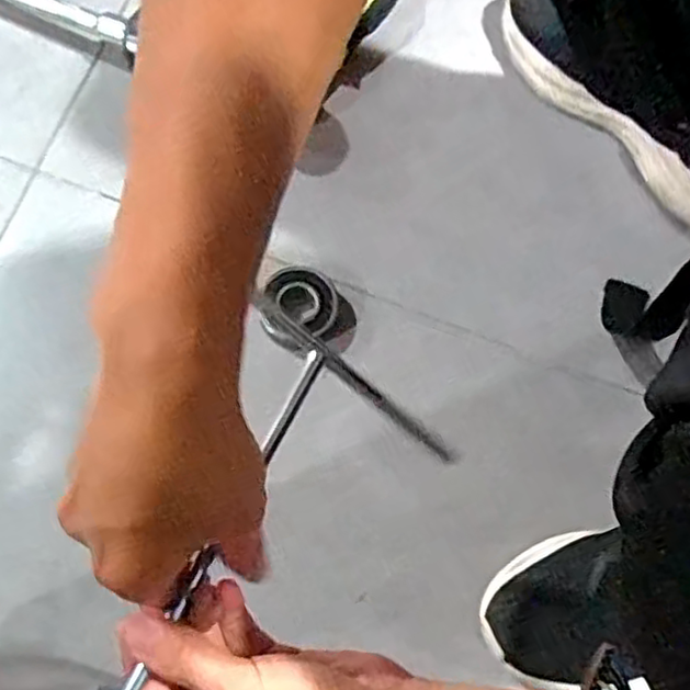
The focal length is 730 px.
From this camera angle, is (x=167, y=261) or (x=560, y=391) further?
(x=560, y=391)

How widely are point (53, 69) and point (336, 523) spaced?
0.434 m

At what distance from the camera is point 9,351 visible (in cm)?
53.0

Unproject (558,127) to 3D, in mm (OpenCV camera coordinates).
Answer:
(170, -168, 641)

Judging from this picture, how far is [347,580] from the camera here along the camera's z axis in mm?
489

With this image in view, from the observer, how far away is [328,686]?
0.261 m

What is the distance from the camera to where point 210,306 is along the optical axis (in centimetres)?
20.5

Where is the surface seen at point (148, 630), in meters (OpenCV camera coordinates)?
(-0.078, 0.113, 0.273)

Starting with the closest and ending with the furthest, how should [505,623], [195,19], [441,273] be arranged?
[195,19] → [505,623] → [441,273]

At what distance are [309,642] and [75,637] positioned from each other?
6.11 inches

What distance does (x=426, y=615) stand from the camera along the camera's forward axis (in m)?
0.479

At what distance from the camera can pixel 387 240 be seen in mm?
588

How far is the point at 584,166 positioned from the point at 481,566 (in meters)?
0.331

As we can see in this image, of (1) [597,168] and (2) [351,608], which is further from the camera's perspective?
(1) [597,168]

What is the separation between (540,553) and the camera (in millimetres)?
489

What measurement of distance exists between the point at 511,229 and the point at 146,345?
44.7 cm

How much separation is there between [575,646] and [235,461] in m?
0.292

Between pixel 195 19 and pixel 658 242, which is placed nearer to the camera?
pixel 195 19

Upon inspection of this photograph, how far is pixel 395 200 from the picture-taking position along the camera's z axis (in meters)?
0.599

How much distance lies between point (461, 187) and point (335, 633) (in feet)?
1.181

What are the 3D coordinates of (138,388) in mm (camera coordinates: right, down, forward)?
(-60, 13, 209)

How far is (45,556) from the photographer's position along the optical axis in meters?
0.477

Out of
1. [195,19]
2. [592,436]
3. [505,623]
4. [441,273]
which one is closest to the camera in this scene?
[195,19]
